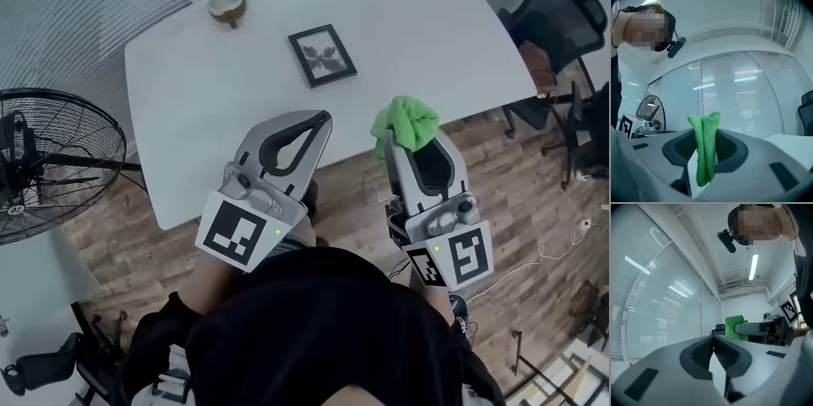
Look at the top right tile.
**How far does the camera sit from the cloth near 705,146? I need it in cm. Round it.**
8 cm

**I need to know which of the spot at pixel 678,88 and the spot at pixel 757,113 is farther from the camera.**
the spot at pixel 678,88

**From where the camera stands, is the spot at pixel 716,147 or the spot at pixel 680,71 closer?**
the spot at pixel 716,147

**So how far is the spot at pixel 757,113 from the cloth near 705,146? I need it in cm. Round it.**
79 cm

